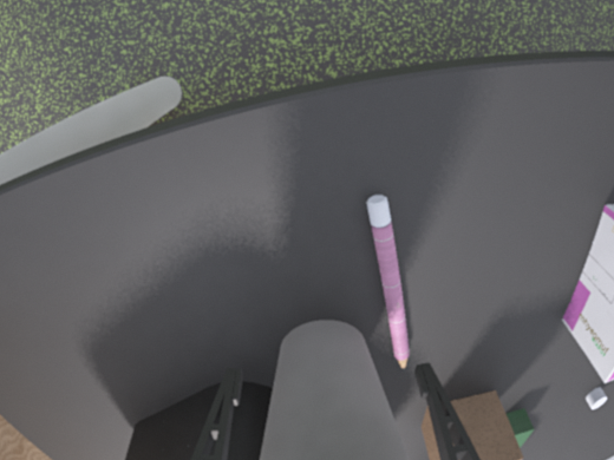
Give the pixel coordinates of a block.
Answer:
(520,425)

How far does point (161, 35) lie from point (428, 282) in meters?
0.87

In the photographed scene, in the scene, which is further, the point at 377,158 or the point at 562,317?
the point at 562,317

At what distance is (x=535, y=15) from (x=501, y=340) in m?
0.97

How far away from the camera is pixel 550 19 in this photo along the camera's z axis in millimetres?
759

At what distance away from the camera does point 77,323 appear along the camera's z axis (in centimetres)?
21.8

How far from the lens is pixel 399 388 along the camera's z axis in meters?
0.26

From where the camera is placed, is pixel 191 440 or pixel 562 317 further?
pixel 562 317

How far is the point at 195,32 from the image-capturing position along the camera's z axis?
0.78 meters

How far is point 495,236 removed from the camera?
19.3 centimetres

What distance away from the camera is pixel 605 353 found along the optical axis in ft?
0.60

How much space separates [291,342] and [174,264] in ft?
0.27

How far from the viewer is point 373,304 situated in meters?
0.21

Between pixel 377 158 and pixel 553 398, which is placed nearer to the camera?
pixel 377 158

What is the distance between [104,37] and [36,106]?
0.31m

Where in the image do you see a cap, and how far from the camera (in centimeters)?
(596, 398), 30.0 centimeters

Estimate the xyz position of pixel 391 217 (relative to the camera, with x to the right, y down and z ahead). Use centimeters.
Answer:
(4.3, -0.6, 18.4)

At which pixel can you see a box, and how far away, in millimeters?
(483,434), 242 millimeters

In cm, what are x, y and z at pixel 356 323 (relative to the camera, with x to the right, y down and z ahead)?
(3.0, 5.8, 22.1)

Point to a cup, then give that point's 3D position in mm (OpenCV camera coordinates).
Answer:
(330,426), at (11, 86, 146)

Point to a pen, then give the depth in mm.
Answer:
(390, 275), 191 mm

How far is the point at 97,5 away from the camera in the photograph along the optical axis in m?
0.71
